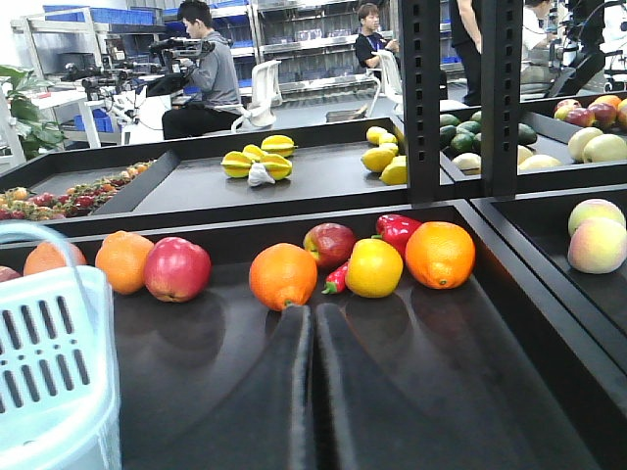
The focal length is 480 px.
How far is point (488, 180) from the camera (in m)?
0.813
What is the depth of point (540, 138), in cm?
137.4
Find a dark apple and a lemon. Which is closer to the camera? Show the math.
Dark apple: pixel (329, 242), depth ~ 72.1 cm
Lemon: pixel (375, 263), depth ~ 63.3 cm
Compare the depths: 63.3 < 72.1
Closer to the camera: lemon
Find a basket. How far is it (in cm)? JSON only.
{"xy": [60, 389], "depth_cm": 49.6}
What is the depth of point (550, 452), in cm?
40.7
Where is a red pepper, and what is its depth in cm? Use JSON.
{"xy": [336, 279], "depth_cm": 68.3}
